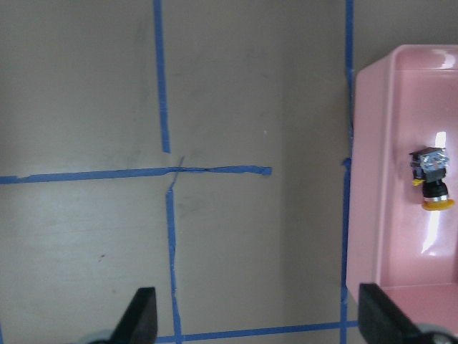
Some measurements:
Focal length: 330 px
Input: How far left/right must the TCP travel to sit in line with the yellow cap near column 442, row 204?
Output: Right: 25.6 centimetres.
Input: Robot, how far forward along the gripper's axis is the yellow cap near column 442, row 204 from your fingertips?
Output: 26.5 centimetres.
